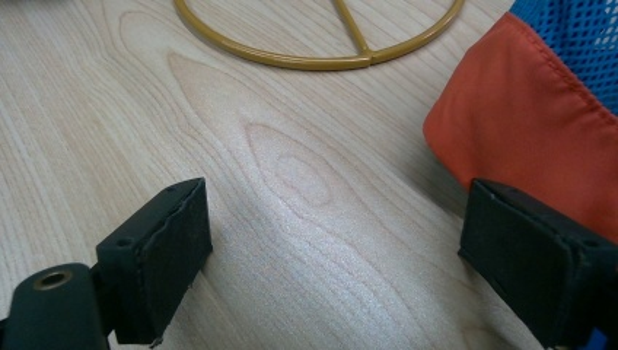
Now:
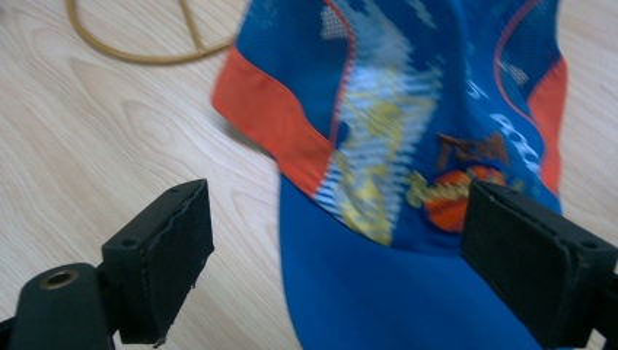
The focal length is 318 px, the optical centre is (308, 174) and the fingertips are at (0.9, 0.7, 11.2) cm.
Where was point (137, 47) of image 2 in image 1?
[265, 42]
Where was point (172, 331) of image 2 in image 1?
out of view
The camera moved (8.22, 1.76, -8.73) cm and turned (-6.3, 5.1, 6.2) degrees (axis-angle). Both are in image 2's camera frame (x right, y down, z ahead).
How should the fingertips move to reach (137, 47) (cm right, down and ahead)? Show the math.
Same point in image 1: (265, 42)
Lens distortion: small
Corrected for the turn = (265, 42) rotated by (6.3, -5.1, -6.2) degrees = (215, 3)
Disparity in x = 215 - 137 = 78 px
Pixels from centre = 215 - 308 = -93 px
Depth = (focal length * move right - pixels from centre * move ahead) / disparity = (318 * 8.22 - (-93) * (-8.73)) / 78 = (2613.96 - 811.89) / 78 = 1802.07 / 78 = 23.1 cm
Right of the camera = (x - centre x) * depth / focal length = (137 - 308) * 23.1 / 318 = -12.4 cm
Down from the camera = (y - centre y) * depth / focal length = (47 - 174) * 23.1 / 318 = -9.2 cm
From the fingertips = (right, down, depth) - fingertips = (-12.4, -9.2, 23.1) - (0.9, 0.7, 11.2) = (-13.3, -9.9, 11.9) cm
Between the fingers? no
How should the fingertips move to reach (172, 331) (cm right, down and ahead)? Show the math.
Same point in image 1: out of view, so can't triangulate
Depth by eye ≈ 15.3 cm
Right of the camera = (x - centre x) * depth / focal length = (172 - 308) * 15.3 / 318 = -6.5 cm
Down from the camera = (y - centre y) * depth / focal length = (331 - 174) * 15.3 / 318 = 7.6 cm
From the fingertips = (right, down, depth) - fingertips = (-6.5, 7.6, 15.3) - (0.9, 0.7, 11.2) = (-7.4, 6.9, 4.1) cm
Between the fingers? no
